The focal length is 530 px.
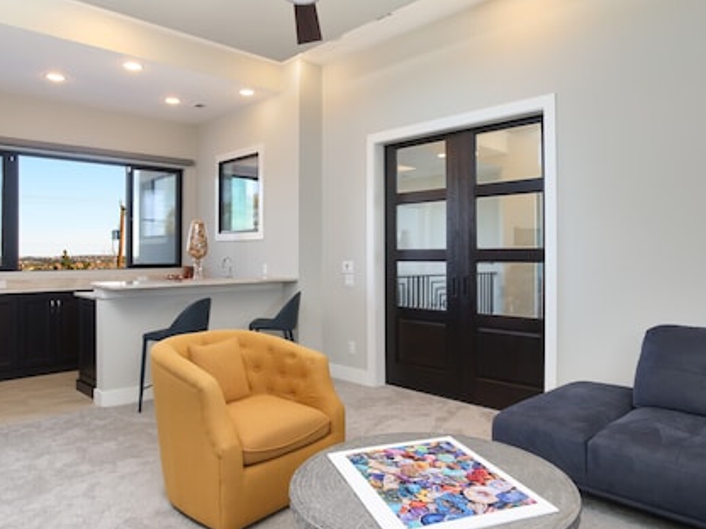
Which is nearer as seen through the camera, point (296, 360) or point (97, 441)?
point (296, 360)

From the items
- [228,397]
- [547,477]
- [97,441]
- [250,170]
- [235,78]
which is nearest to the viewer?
[547,477]

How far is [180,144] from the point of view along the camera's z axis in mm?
6747

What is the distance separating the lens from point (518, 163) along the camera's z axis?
4.11m

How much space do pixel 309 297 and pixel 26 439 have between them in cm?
263

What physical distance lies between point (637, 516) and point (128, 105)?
5918mm

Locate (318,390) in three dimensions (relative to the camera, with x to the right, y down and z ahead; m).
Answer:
(-0.18, 0.68, 2.92)

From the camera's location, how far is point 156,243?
22.3 ft

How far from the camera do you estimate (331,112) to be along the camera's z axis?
216 inches

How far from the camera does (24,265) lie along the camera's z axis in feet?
19.1

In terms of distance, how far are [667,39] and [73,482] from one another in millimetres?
4324

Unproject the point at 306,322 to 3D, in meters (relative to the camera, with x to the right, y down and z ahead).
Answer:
(-0.47, 0.59, 5.49)

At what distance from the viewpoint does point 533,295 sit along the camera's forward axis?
4.03m

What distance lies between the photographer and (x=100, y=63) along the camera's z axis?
4.63 meters

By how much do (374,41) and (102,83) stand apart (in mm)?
2631

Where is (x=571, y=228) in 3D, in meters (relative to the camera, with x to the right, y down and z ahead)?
(1.53, -0.26, 3.67)

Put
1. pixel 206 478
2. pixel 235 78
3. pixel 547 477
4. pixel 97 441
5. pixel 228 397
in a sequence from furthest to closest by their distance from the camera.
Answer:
pixel 235 78 → pixel 97 441 → pixel 228 397 → pixel 206 478 → pixel 547 477

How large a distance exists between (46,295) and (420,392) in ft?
13.0

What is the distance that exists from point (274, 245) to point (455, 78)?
2.51 m

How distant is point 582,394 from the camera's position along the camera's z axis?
9.98 ft

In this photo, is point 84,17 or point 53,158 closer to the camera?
point 84,17

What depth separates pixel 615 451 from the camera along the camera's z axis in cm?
239

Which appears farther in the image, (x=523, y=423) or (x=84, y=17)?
(x=84, y=17)
